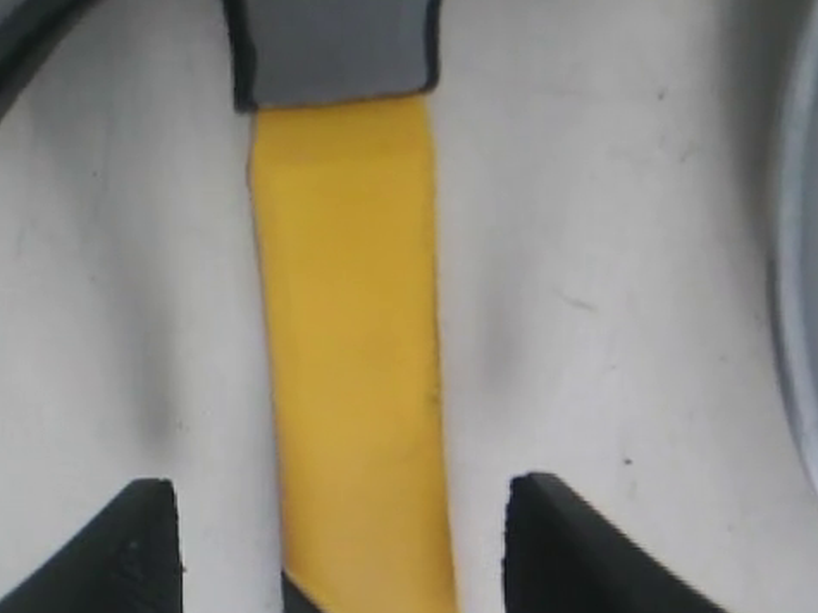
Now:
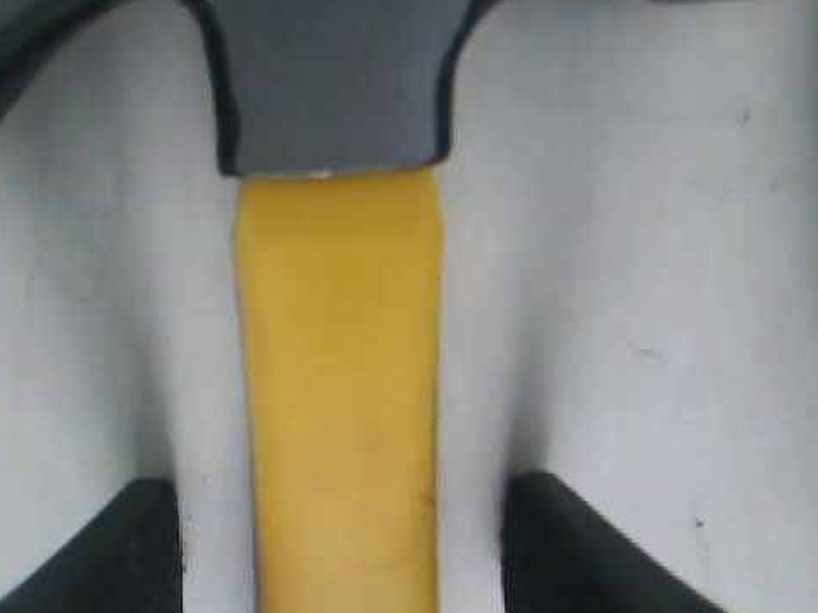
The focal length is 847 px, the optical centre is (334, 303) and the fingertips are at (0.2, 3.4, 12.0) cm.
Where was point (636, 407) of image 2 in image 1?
[572, 354]
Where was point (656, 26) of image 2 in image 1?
[585, 11]
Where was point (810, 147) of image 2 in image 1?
[712, 122]
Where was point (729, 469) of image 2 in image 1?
[652, 411]
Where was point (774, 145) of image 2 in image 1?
[682, 121]
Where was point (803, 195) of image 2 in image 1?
[707, 162]
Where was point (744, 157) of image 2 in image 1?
[658, 132]
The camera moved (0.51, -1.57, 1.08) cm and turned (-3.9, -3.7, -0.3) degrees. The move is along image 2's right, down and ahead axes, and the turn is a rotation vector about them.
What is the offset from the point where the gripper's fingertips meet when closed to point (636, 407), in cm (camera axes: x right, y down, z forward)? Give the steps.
Same point in image 1: (572, 354)
Lens distortion: small
Without the rotation = (572, 354) rotated by (3.9, 3.7, 0.3) degrees = (632, 298)
Shift in y = 298 - 407 = -109 px
Pixels from centre = 298 - 303 = -5 px
Depth = (focal length * move down - pixels from centre * move ahead) / shift = (847 * (-1.57) - (-5) * 1.08) / (-109) = (-1329.79 - (-5.4)) / (-109) = -1324.39 / (-109) = 12.2 cm
Right of the camera = (x - centre x) * depth / focal length = (636 - 334) * 12.2 / 847 = 4.3 cm
Down from the camera = (y - centre y) * depth / focal length = (407 - 303) * 12.2 / 847 = 1.5 cm
Offset = (right, down, depth) - fingertips = (4.3, 1.5, 12.2) - (0.2, 3.4, 12.0) = (4.1, -1.9, 0.2) cm
Would the fingertips close on that exact spot? no
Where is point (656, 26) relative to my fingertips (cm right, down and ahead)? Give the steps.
Same point in image 1: (585, 11)
Lens distortion: small
Without the rotation = (585, 11) rotated by (3.9, 3.7, 0.3) degrees = (655, -61)
Shift in y = -61 - 26 = -87 px
Pixels from centre = -61 - 303 = -364 px
Depth = (focal length * move down - pixels from centre * move ahead) / shift = (847 * (-1.57) - (-364) * 1.08) / (-87) = (-1329.79 - (-393.12)) / (-87) = -936.67 / (-87) = 10.8 cm
Right of the camera = (x - centre x) * depth / focal length = (656 - 334) * 10.8 / 847 = 4.1 cm
Down from the camera = (y - centre y) * depth / focal length = (26 - 303) * 10.8 / 847 = -3.5 cm
Offset = (right, down, depth) - fingertips = (4.1, -3.5, 10.8) - (0.2, 3.4, 12.0) = (3.9, -6.9, -1.2) cm
Would the fingertips close on that exact spot? no
